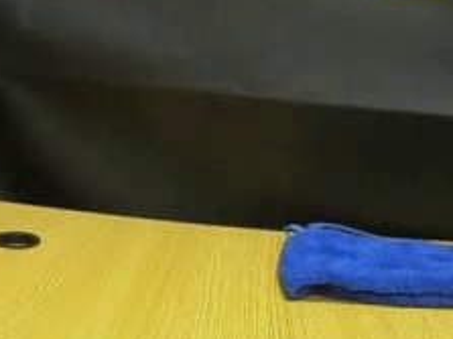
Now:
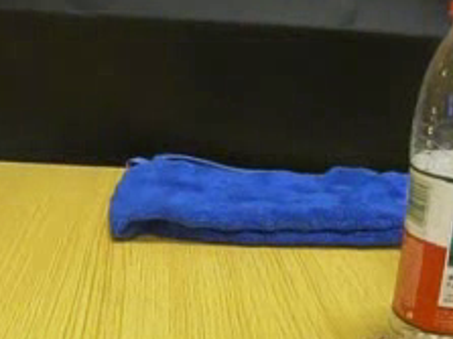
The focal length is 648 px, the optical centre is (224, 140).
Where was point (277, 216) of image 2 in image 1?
[425, 283]
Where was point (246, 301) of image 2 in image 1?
out of view
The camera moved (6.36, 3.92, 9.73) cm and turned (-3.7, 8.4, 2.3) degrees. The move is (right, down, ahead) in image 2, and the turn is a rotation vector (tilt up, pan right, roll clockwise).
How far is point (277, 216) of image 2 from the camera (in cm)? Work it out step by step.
In image 1: (425, 283)
Lens distortion: too large to triangulate
Depth by eye ≈ 49.4 cm
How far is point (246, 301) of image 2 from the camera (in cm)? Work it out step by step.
In image 1: out of view, so can't triangulate
Depth by eye ≈ 38.8 cm
